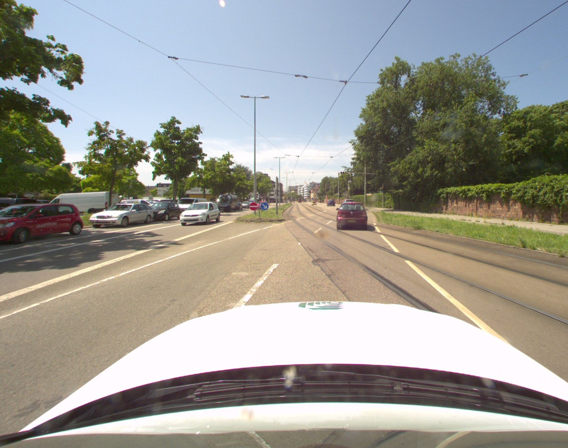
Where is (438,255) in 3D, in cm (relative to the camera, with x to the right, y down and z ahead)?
(415, 84, 694)

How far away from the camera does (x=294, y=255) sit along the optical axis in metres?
7.50

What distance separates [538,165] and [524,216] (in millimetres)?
49936

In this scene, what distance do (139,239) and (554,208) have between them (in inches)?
807

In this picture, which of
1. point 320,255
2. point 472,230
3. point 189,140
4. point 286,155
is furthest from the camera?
point 189,140

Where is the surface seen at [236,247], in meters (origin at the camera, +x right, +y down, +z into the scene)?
(-1.47, 0.71, 9.13)

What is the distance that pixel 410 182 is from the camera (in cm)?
2671

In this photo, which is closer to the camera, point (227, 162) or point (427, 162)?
point (427, 162)

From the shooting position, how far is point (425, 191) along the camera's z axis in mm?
27287

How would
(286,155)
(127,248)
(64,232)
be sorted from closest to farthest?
(127,248) < (64,232) < (286,155)

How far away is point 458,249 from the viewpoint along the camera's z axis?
7.78 meters

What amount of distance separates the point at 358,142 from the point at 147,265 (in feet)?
108

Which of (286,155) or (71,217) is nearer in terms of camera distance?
(71,217)

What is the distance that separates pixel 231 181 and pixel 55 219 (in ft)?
117

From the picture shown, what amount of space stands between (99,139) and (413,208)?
30.6m

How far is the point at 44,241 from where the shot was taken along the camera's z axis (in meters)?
12.3

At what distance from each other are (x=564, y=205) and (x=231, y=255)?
55.0 feet

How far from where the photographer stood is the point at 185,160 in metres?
29.4

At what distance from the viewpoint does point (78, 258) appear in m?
8.01

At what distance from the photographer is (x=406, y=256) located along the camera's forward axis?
22.8 ft

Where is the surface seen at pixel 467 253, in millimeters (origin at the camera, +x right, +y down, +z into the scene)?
(5177, 831, 7172)

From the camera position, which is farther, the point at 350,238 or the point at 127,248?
the point at 350,238

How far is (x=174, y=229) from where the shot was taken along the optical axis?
15.2m
